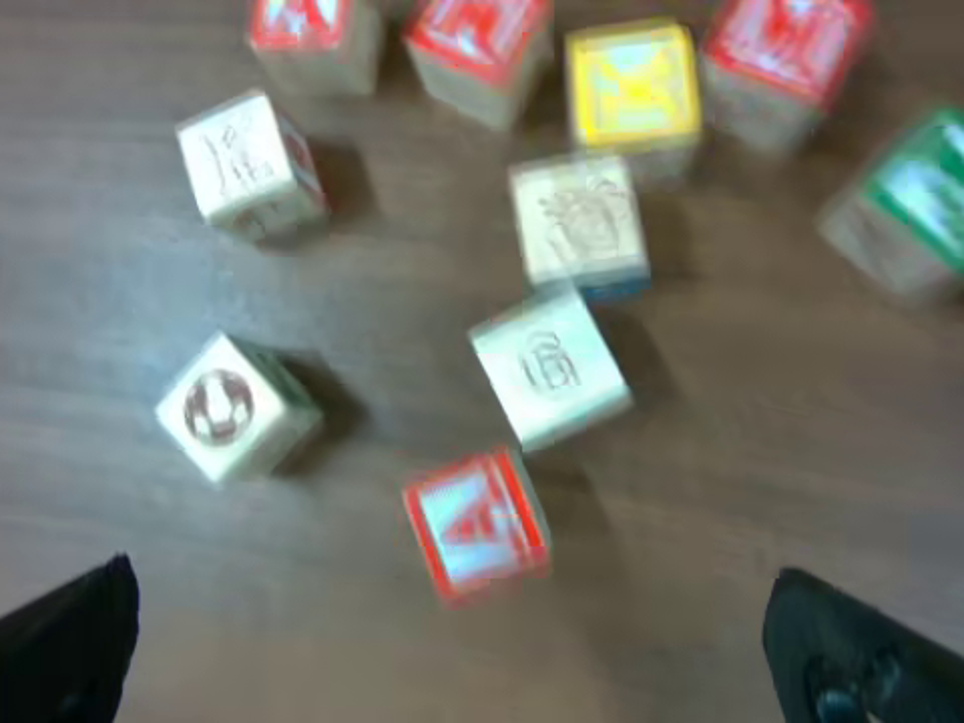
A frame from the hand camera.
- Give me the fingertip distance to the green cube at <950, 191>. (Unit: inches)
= 6.1
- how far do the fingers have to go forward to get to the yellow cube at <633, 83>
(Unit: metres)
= 0.115
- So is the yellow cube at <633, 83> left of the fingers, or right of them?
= right
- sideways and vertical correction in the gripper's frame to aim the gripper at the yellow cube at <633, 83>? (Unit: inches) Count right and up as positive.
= [1.9, 2.6]
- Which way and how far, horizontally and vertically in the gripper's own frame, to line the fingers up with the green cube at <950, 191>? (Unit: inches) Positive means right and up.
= [4.7, 1.7]
